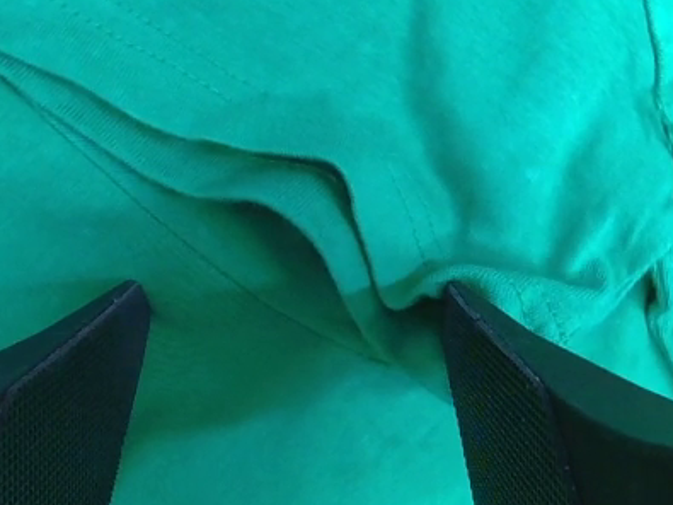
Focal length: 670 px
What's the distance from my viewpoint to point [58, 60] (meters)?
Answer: 0.130
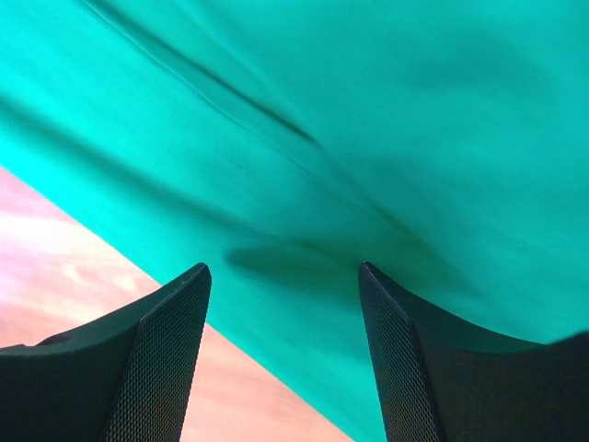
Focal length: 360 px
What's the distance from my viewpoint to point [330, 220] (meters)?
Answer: 0.150
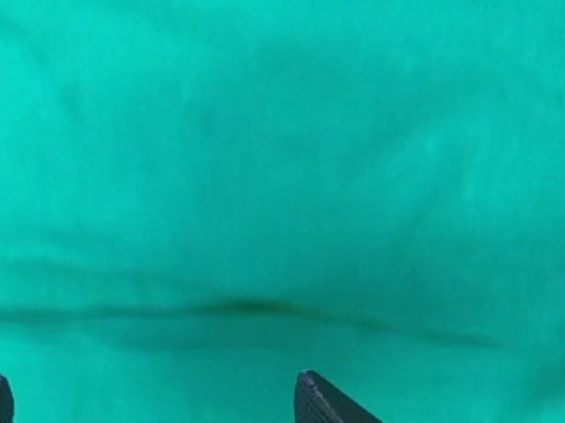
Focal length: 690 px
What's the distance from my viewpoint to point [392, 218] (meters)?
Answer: 0.178
